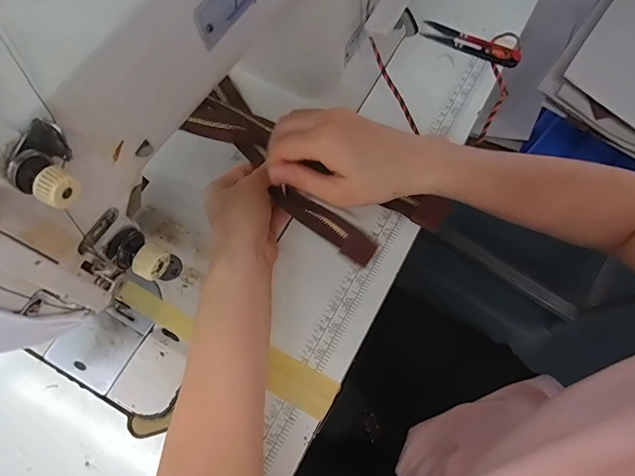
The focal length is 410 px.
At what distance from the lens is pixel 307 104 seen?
435 mm

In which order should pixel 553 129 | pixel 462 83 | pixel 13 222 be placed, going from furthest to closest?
pixel 553 129 > pixel 462 83 > pixel 13 222

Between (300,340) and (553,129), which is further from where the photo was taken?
(553,129)

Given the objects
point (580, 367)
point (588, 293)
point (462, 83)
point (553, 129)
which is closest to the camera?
point (462, 83)

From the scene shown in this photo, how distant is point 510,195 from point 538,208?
0.090ft

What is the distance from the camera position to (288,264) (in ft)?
1.193

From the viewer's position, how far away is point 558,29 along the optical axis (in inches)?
32.37

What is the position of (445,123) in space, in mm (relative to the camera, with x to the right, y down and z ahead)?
(126, -111, 418)

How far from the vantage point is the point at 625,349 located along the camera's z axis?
3.281 feet

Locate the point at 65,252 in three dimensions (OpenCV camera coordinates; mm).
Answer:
(-122, 8, 196)

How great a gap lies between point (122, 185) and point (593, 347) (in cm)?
121.5

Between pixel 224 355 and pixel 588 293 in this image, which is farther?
pixel 588 293

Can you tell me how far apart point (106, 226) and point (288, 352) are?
0.585 feet

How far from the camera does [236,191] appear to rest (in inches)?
12.36

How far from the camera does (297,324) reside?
1.124ft

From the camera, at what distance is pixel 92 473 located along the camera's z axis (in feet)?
1.241

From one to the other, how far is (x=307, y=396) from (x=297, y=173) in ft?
0.578

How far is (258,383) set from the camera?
0.892 feet

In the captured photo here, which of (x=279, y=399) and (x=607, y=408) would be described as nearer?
(x=607, y=408)

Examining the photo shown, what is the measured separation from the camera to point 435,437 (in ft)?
1.398

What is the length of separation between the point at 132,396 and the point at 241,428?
118 mm

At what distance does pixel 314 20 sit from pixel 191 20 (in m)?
0.186

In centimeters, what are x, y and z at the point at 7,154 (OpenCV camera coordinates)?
(-11.4, -3.0, 15.0)
